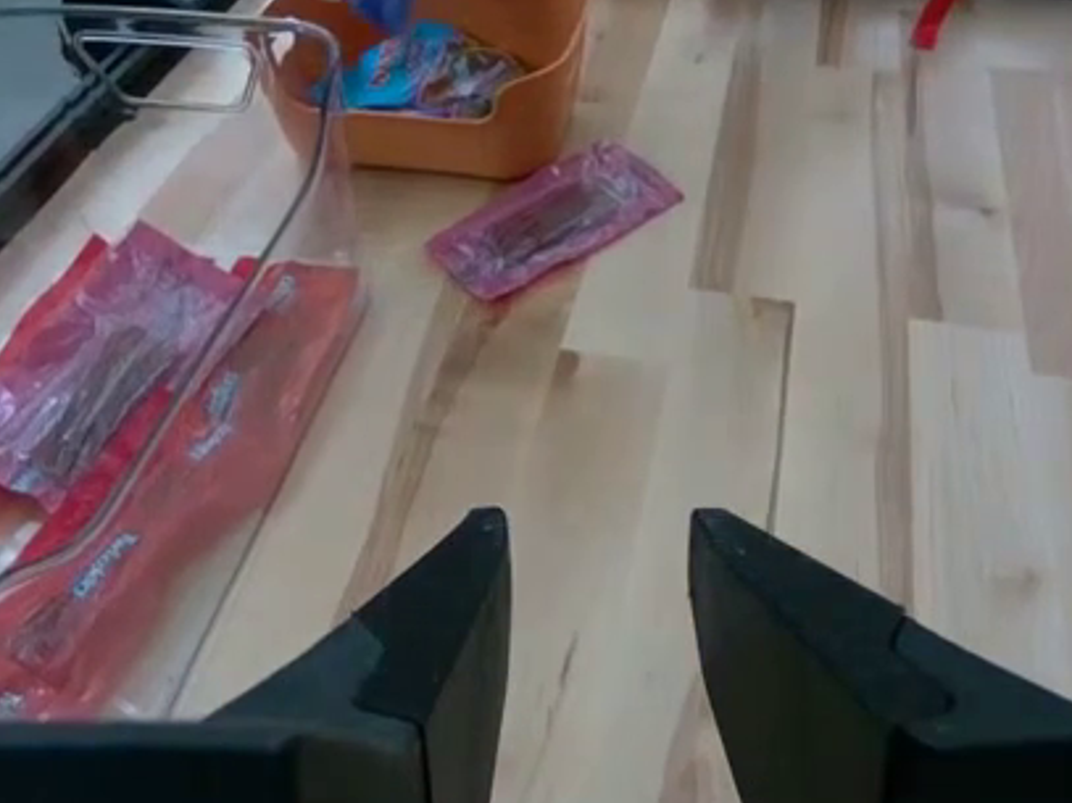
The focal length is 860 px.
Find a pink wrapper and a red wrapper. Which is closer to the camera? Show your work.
Pink wrapper: pixel (596, 193), depth ≈ 38.9 cm
Red wrapper: pixel (46, 654), depth ≈ 25.8 cm
Compare the depths: 25.8 < 38.9
Closer to the camera: red wrapper
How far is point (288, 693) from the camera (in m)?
0.062
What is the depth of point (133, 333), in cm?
32.1
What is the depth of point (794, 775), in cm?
7.5
